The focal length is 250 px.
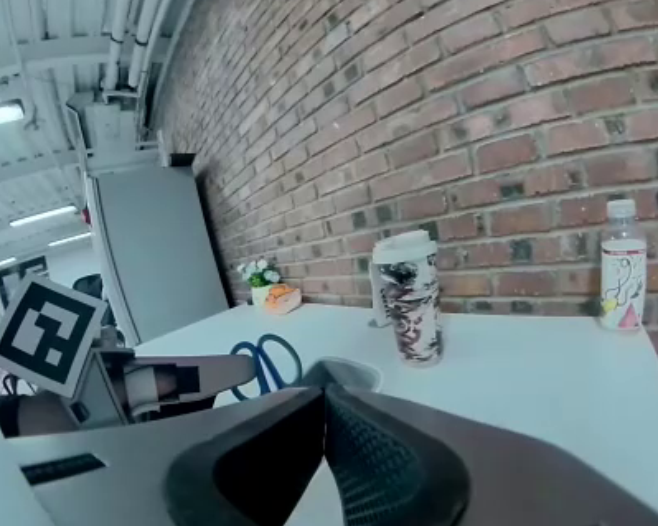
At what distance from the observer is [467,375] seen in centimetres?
29.3

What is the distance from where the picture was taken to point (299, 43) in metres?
0.577

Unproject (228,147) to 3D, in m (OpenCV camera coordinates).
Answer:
(-0.441, -0.508, 0.992)

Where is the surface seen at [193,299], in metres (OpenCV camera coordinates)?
(-0.684, 0.184, 1.162)

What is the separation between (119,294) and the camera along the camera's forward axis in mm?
921

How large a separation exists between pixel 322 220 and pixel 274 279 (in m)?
0.304

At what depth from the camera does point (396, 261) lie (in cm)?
30.8

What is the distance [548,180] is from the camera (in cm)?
31.8

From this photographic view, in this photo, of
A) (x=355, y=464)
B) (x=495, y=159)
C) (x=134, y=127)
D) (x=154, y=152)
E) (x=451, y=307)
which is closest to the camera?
(x=355, y=464)

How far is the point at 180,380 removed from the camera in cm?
15.3

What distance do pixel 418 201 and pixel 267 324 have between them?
53.2 cm

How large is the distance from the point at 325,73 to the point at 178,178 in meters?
0.971

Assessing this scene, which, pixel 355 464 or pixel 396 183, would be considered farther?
pixel 396 183

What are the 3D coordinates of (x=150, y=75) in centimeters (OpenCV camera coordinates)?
(-157.9, -167.6, 161.4)

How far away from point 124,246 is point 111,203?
0.210 m

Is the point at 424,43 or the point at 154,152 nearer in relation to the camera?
the point at 424,43

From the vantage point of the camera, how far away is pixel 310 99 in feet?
2.008

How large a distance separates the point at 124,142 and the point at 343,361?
325.5cm

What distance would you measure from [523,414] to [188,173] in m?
1.507

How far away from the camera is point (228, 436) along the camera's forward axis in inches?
2.46

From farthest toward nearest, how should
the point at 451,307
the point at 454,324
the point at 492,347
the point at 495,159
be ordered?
the point at 451,307 > the point at 454,324 > the point at 495,159 > the point at 492,347

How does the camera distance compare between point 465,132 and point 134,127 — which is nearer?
point 465,132

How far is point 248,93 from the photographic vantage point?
79.7 cm
